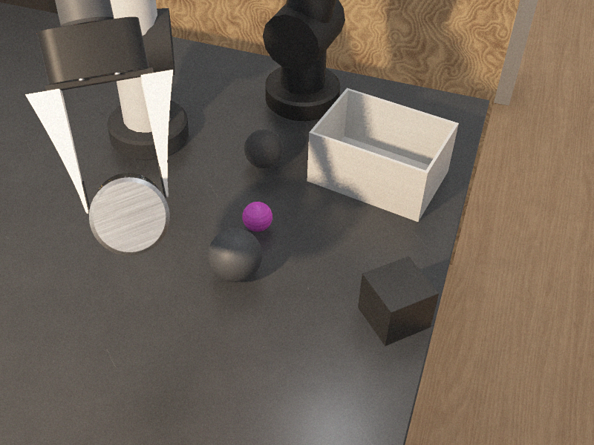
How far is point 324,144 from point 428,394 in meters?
0.875

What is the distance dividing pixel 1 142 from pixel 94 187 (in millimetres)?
185

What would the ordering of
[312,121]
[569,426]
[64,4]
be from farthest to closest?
[569,426] > [312,121] > [64,4]

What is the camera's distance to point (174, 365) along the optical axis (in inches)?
32.80

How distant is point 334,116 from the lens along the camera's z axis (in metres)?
1.056

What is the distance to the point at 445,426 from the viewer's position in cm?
161.4

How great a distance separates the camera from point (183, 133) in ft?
3.588

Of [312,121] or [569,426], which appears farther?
[569,426]

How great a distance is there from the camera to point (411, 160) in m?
1.092

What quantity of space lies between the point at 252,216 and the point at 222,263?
102 mm

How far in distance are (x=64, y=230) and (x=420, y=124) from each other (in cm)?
51.1

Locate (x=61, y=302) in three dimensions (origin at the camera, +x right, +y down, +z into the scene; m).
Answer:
(-0.285, 0.098, 0.893)

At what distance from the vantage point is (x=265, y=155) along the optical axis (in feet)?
3.406

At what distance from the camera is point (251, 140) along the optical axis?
104.3cm

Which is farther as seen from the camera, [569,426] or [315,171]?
[569,426]

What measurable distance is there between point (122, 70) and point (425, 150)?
1.672 ft

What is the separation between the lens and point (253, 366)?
0.834 metres

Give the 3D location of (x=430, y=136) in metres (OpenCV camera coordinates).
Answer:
(0.190, -0.122, 1.052)

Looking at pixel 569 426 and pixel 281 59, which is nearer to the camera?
pixel 281 59

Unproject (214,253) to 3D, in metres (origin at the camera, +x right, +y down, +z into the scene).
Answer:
(-0.099, 0.037, 0.885)

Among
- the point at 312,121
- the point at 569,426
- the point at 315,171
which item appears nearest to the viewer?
the point at 315,171

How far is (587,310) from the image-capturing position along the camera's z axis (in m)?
1.853

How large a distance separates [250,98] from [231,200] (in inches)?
9.61
